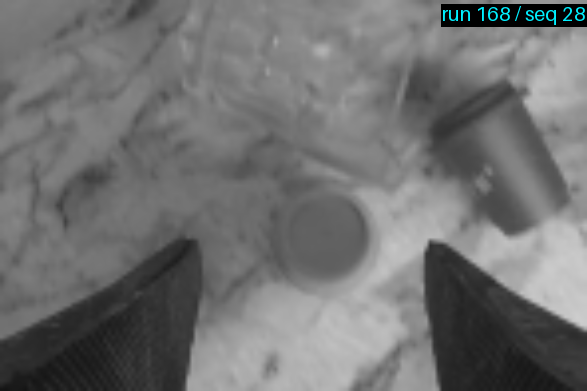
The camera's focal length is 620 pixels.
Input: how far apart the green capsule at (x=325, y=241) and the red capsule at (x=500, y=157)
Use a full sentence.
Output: distance from the green capsule at (x=325, y=241) to the red capsule at (x=500, y=157) is roughly 5.9 cm
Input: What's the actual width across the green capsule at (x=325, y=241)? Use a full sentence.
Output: A grasp on the green capsule at (x=325, y=241) requires a jaw opening of about 3.1 cm.
